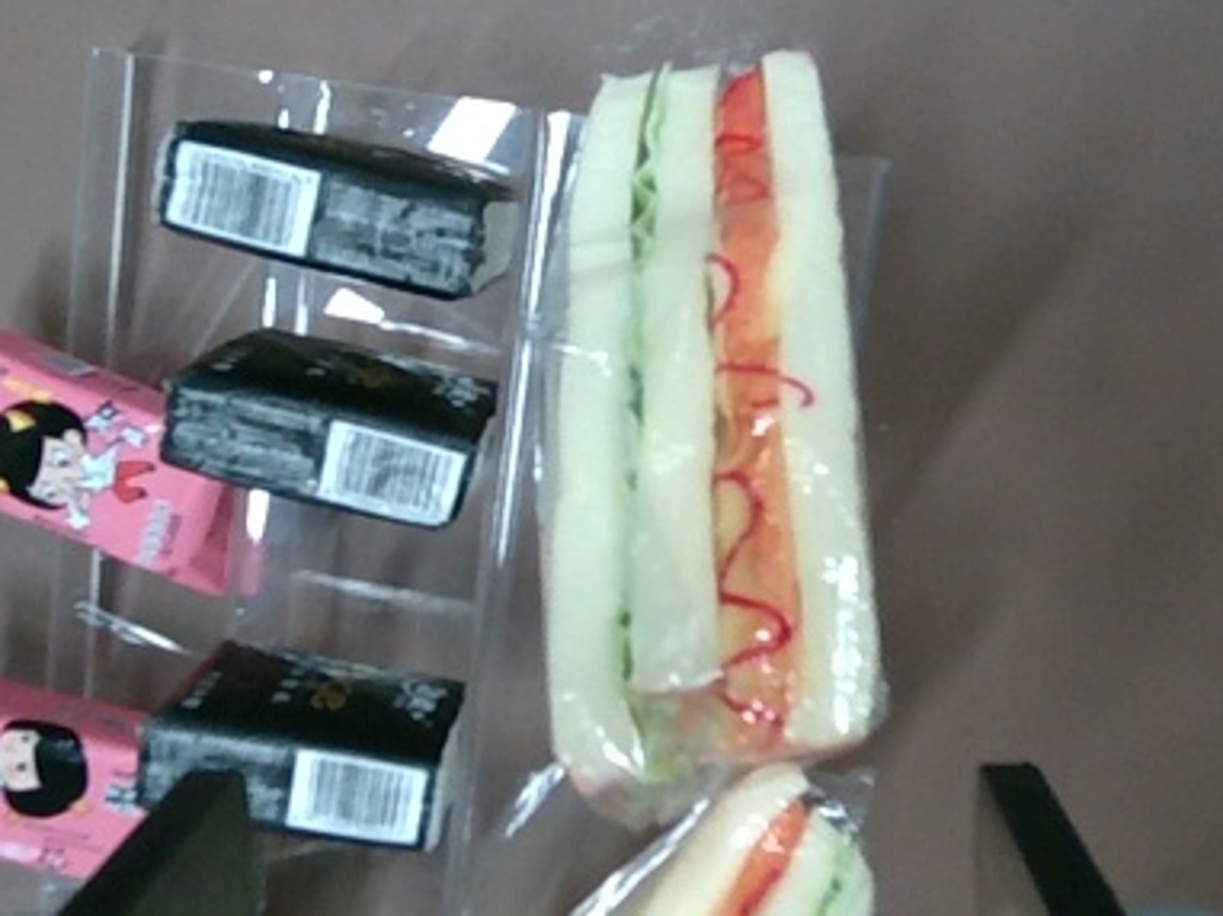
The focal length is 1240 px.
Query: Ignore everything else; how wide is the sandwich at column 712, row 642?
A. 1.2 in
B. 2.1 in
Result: B.
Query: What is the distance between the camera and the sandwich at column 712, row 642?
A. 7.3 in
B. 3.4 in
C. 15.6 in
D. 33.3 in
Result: A.
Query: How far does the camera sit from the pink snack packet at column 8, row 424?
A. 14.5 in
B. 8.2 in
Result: A.
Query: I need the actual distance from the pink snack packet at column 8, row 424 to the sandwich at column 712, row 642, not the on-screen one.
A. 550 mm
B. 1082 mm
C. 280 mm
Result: C.
